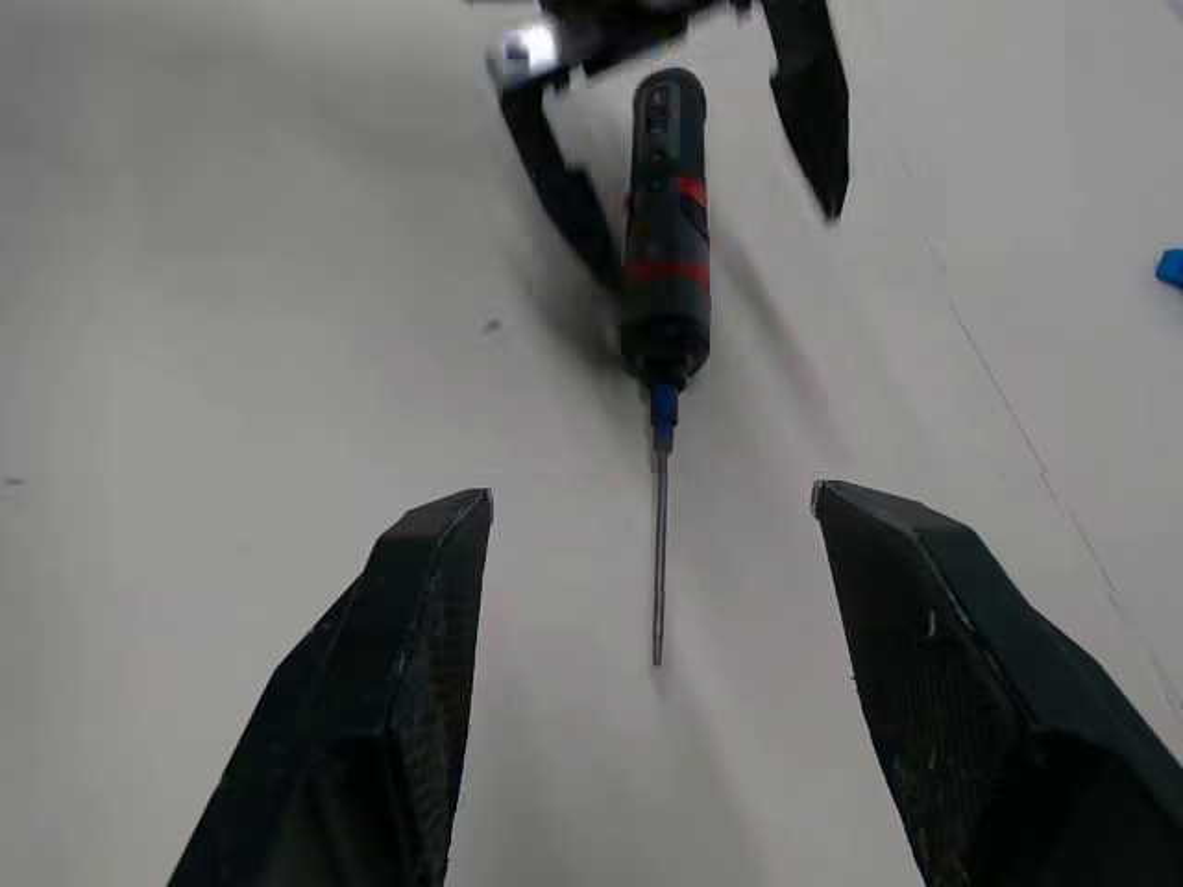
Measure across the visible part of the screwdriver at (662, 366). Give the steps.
Real size: about 2.5 cm
Endpoints: (626, 364), (699, 368)
Size in pixels = sqrt((699 - 626)^2 + (368 - 364)^2) = 73 px
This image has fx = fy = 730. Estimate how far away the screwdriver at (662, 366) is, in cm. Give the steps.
Depth = focal length * real size / size in pixels = 730 * 2.5 / 73 = 25.0 cm
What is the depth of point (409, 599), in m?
0.068
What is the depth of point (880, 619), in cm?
8.0
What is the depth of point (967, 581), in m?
0.068
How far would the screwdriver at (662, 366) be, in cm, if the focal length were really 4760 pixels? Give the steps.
Depth = focal length * real size / size in pixels = 4760 * 2.5 / 73 = 163.0 cm
